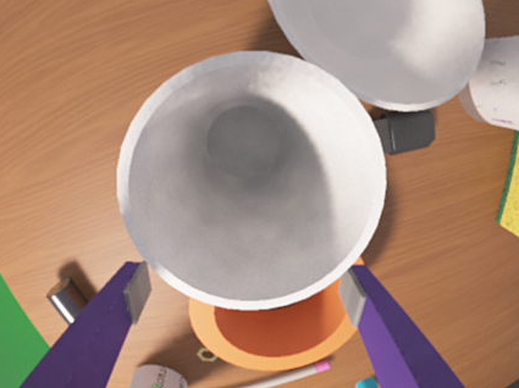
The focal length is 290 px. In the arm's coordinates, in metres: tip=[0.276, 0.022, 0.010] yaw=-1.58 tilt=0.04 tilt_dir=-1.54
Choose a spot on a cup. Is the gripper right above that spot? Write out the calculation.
Cup: pixel (250, 179)
Going straight down, the gripper lands at: (242, 239)
Gap right in the picture ≈ 0.005 m
Gap up in the picture ≈ 0.018 m
Picture right, in the arm's axes = (cos(yaw), sin(yaw)) = (cos(-1.58), sin(-1.58)) = (-0.009, -1.000)
Picture up, in the arm's axes = (-sin(yaw), cos(yaw)) = (1.000, -0.009)
Move = gap right × picture right + gap up × picture up = 0.005 × (-0.009, -1.000) + 0.018 × (1.000, -0.009) = (0.018, -0.005) m
Target = tip + move = (0.276, 0.022) + (0.018, -0.005) = (0.294, 0.017) m
Length of the move = √(0.018² + (-0.005)²) = 0.019 m
Lined up (within 0.02 m)? 0.019 < 0.02, so yes
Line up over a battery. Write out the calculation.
Battery: pixel (67, 299)
Going straight down, the gripper lands at: (242, 239)
Gap right in the picture ≈ -0.127 m
Gap up in the picture ≈ -0.063 m
Picture right, in the arm's axes = (cos(yaw), sin(yaw)) = (cos(-1.58), sin(-1.58)) = (-0.009, -1.000)
Picture up, in the arm's axes = (-sin(yaw), cos(yaw)) = (1.000, -0.009)
Move = gap right × picture right + gap up × picture up = -0.127 × (-0.009, -1.000) + (-0.063) × (1.000, -0.009) = (-0.062, 0.128) m
Target = tip + move = (0.276, 0.022) + (-0.062, 0.128) = (0.214, 0.150) m
Length of the move = √((-0.062)² + 0.128²) = 0.142 m
Already lined up (within 0.02 m)? 0.142 ≥ 0.02, so no
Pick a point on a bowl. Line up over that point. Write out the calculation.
Bowl: pixel (377, 9)
Going straight down, the gripper lands at: (242, 239)
Gap right in the picture ≈ 0.081 m
Gap up in the picture ≈ 0.128 m
Picture right, in the arm's axes = (cos(yaw), sin(yaw)) = (cos(-1.58), sin(-1.58)) = (-0.009, -1.000)
Picture up, in the arm's axes = (-sin(yaw), cos(yaw)) = (1.000, -0.009)
Move = gap right × picture right + gap up × picture up = 0.081 × (-0.009, -1.000) + 0.128 × (1.000, -0.009) = (0.127, -0.082) m
Target = tip + move = (0.276, 0.022) + (0.127, -0.082) = (0.403, -0.060) m
Length of the move = √(0.127² + (-0.082)²) = 0.151 m
Already lined up (within 0.02 m)? 0.151 ≥ 0.02, so no
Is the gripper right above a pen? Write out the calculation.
Pen: pixel (268, 381)
Going straight down, the gripper lands at: (242, 239)
Gap right in the picture ≈ 0.024 m
Gap up in the picture ≈ -0.169 m
Picture right, in the arm's axes = (cos(yaw), sin(yaw)) = (cos(-1.58), sin(-1.58)) = (-0.009, -1.000)
Picture up, in the arm's axes = (-sin(yaw), cos(yaw)) = (1.000, -0.009)
Move = gap right × picture right + gap up × picture up = 0.024 × (-0.009, -1.000) + (-0.169) × (1.000, -0.009) = (-0.169, -0.022) m
Target = tip + move = (0.276, 0.022) + (-0.169, -0.022) = (0.107, 0.000) m
Length of the move = √((-0.169)² + (-0.022)²) = 0.170 m
Lined up (within 0.02 m)? 0.170 ≥ 0.02, so no
